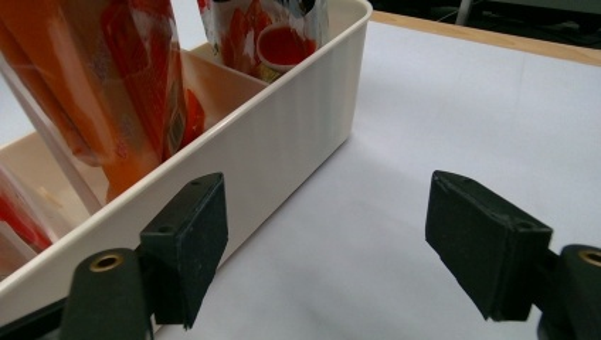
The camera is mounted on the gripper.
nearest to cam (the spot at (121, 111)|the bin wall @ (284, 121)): the spot at (121, 111)
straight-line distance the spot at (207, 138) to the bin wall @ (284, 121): 4.5 cm
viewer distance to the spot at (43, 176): 19.5 cm
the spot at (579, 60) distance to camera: 29.8 cm
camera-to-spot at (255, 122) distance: 12.8 cm
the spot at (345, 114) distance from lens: 19.9 cm
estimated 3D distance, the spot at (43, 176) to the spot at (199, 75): 11.9 cm
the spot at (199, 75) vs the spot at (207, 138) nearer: the spot at (207, 138)
